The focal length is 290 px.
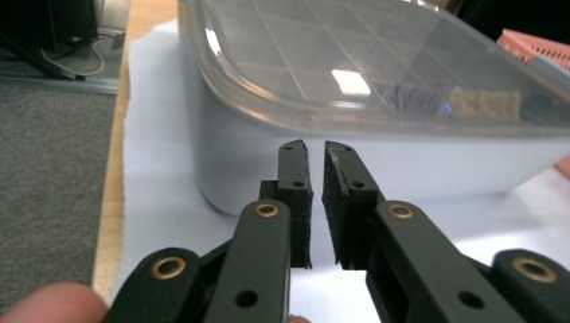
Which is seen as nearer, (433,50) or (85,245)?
(433,50)

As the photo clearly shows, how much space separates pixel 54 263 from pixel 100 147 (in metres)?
0.393

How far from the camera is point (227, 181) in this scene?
14.6 cm

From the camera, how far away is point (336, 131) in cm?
11.6

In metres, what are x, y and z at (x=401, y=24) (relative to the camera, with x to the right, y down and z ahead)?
(0.133, -0.156, 0.331)

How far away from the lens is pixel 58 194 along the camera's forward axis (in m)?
0.816

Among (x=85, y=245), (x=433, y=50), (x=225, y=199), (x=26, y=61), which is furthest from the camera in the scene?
(x=26, y=61)

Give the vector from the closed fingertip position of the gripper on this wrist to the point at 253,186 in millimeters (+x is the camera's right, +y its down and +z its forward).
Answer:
(-26, 11, 37)

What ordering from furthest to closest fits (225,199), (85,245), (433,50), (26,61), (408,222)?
(26,61)
(85,245)
(433,50)
(225,199)
(408,222)

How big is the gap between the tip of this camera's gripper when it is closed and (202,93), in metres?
0.052

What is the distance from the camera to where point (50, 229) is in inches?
29.54

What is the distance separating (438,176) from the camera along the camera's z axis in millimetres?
195

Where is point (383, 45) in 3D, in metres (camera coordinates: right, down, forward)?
(0.098, -0.115, 0.287)

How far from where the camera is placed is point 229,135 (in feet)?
0.409

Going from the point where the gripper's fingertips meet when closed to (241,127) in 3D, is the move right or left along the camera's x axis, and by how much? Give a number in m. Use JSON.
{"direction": "left", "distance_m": 0.027}

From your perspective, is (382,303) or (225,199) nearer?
(382,303)

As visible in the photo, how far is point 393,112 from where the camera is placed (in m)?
0.140

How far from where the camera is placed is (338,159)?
0.093 metres

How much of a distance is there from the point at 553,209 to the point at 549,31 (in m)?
1.419

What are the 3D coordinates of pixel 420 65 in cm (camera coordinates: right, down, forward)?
(13.0, -9.3, 28.0)

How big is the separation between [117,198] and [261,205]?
0.141 meters

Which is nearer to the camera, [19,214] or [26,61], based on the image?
[19,214]

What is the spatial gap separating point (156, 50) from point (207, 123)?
0.179 meters

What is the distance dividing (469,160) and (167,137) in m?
0.200

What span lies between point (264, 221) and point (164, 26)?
0.968 ft

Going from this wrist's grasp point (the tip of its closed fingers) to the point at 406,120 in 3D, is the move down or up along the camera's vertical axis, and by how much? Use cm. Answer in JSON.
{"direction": "up", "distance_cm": 2.2}

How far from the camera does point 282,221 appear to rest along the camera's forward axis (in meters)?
0.069
